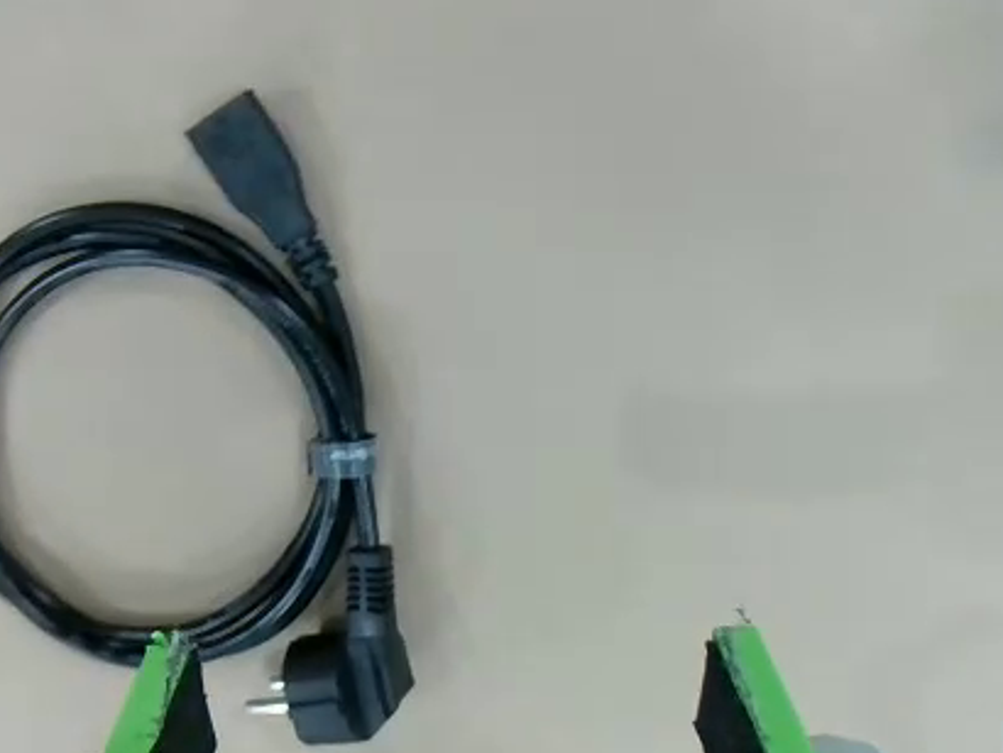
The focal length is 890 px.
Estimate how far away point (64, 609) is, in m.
0.282
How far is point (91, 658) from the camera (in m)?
0.291
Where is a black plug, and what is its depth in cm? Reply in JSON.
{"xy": [346, 678], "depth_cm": 26.2}
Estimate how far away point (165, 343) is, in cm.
26.5
